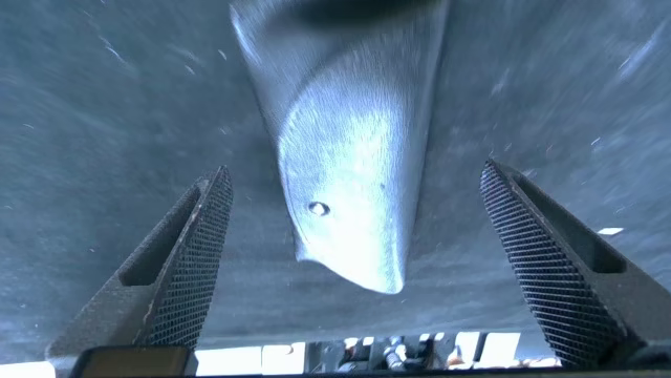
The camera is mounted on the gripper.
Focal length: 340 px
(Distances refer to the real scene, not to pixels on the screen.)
[INFO] the spot at 233,328 to the spot at 130,172 straight line: 7.6 inches
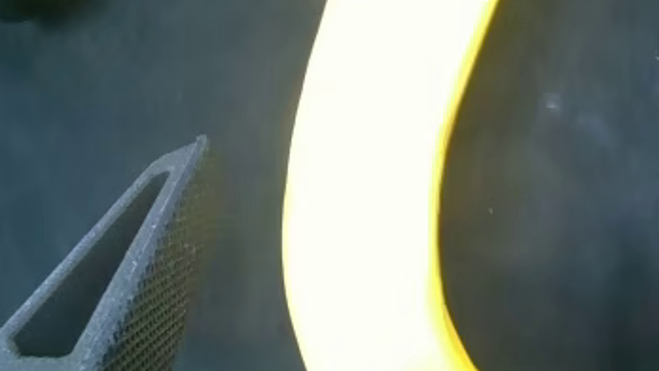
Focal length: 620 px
[INFO] the spot at 129,154 to the spot at 510,328 straight line: 4.1 inches
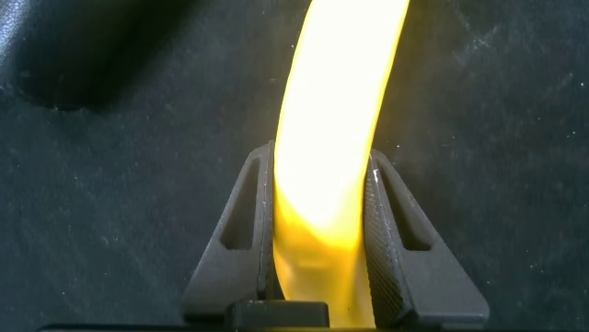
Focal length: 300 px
[INFO] the spot at 407,74 to the spot at 386,22 straight line: 1.2 inches
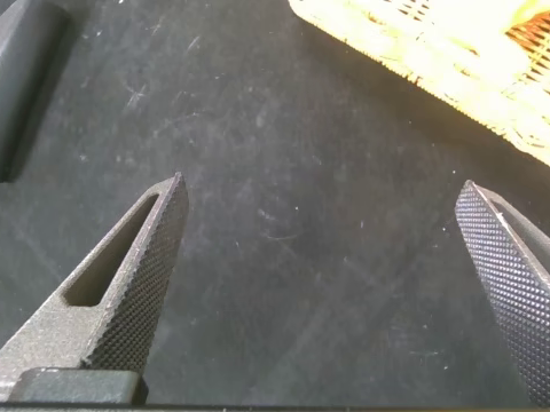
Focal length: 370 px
[INFO] the spot at 516,84 to the spot at 111,118 straight line: 12.4 inches
